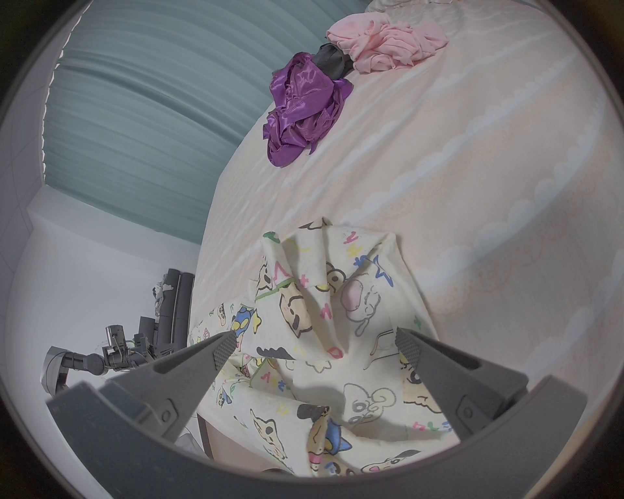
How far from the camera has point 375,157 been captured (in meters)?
0.152

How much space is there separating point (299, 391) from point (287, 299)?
103 millimetres

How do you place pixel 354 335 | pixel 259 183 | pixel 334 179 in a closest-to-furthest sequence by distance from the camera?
pixel 354 335 → pixel 334 179 → pixel 259 183

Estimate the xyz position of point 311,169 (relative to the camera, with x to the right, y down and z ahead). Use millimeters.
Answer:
(-1, -120, 235)

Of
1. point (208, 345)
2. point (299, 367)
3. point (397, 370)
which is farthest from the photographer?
point (299, 367)

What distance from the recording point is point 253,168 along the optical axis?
1.526 feet

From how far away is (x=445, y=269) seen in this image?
0.287 feet

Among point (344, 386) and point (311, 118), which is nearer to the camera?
point (344, 386)

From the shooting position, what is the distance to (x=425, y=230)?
103 mm

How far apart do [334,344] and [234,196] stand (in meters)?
0.569

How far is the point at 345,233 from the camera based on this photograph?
0.127m

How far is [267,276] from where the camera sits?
143 millimetres

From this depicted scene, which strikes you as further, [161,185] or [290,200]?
[161,185]

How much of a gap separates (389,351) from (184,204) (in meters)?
2.229

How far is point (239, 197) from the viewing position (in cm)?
47.6

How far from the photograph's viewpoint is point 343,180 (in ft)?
0.584

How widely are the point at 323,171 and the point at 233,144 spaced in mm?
1524

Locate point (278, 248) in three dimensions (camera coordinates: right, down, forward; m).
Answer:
(-0.024, -0.001, 0.117)

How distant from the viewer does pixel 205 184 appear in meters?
1.510

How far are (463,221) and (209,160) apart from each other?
6.008ft

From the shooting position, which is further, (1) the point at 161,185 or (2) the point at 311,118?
(1) the point at 161,185

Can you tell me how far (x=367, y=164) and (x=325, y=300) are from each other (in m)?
0.140

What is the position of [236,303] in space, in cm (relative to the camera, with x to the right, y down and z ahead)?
(-12.3, 8.7, 25.4)
